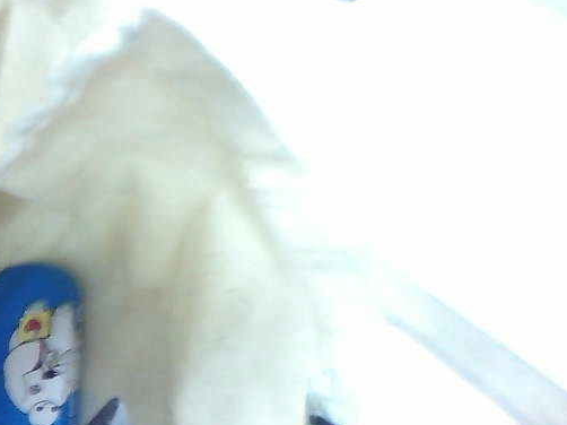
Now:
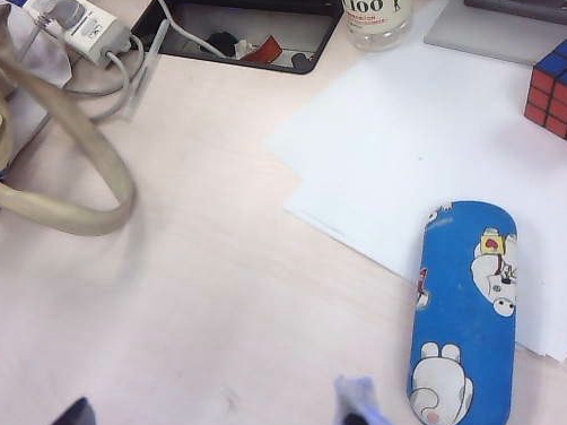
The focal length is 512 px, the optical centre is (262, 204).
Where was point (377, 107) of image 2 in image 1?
[444, 73]
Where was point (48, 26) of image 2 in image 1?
out of view
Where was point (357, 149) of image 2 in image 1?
[411, 126]
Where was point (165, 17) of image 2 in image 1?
out of view
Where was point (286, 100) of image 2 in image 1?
[318, 31]
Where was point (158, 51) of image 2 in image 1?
out of view
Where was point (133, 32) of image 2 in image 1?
out of view
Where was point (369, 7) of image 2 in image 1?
out of view
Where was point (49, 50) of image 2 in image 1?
out of view
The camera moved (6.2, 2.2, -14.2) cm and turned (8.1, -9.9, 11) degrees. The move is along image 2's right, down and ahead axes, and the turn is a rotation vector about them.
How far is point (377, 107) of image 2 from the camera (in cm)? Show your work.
Same point in image 1: (444, 73)
Lens distortion: small
Without the rotation = (444, 73) rotated by (-8.1, 9.9, -11) degrees = (519, 99)
Shift in x = 519 − 377 = 142 px
Pixels from centre = 519 − 262 = 257 px
Depth = (focal length × move right − pixels from centre × move ahead) / shift = (512 × 6.2 − 257 × (-14.2)) / 142 = (3174.4 − (-3649.4)) / 142 = 6823.8 / 142 = 48.1 cm
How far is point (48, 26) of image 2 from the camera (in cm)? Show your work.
Same point in image 1: out of view, so can't triangulate
Estimated depth ≈ 63.7 cm
